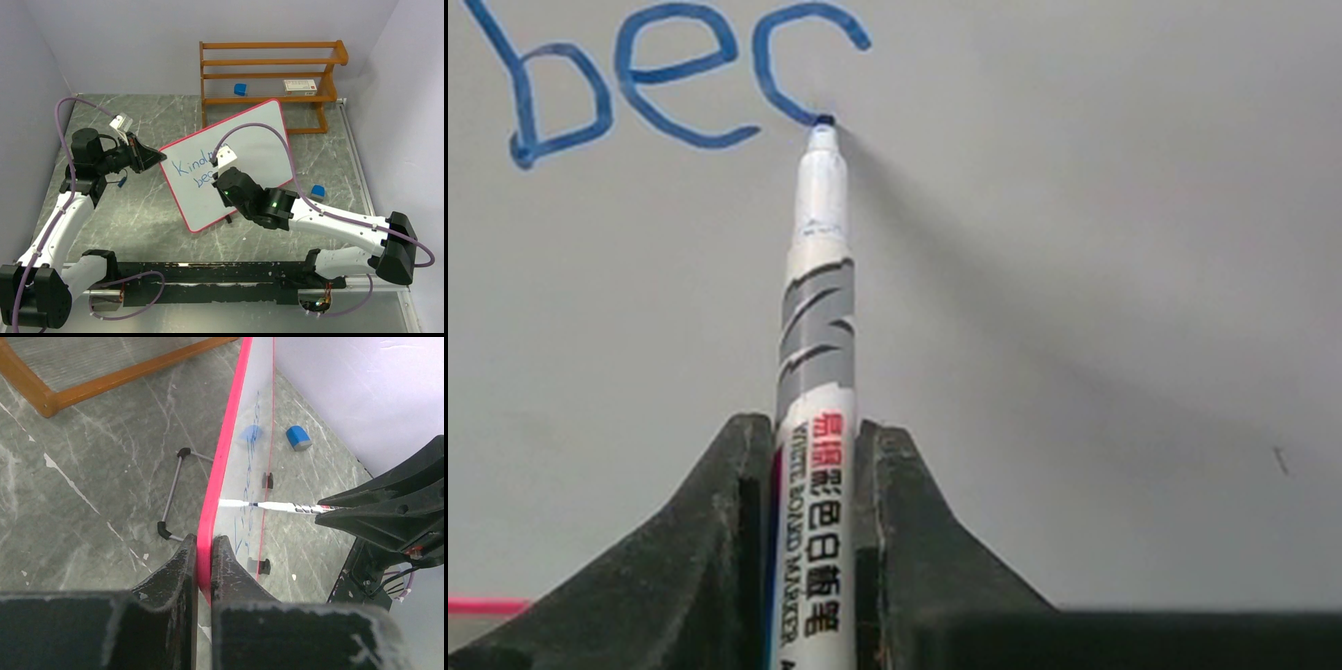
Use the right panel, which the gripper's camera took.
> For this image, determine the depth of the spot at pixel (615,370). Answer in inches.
About 9.0 inches
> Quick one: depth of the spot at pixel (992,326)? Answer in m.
About 0.223 meters
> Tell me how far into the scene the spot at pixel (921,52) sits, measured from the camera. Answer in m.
About 0.181 meters
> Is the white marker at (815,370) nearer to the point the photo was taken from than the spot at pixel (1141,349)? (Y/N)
Y
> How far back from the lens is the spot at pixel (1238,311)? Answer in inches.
About 8.8 inches
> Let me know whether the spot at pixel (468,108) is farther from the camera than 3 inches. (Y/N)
Y
